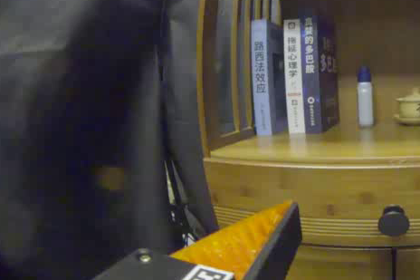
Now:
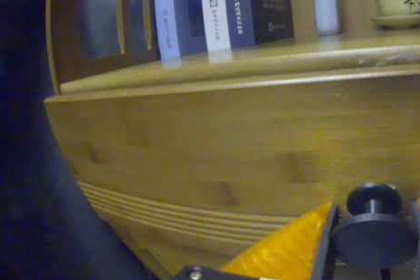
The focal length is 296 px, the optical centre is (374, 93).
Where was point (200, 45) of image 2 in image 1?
[283, 128]
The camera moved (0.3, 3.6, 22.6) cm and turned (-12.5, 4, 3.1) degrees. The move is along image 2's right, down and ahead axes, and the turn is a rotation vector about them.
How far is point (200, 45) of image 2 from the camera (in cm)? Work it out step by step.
Same point in image 1: (283, 128)
Lens distortion: too large to triangulate
Depth ≈ 33.0 cm
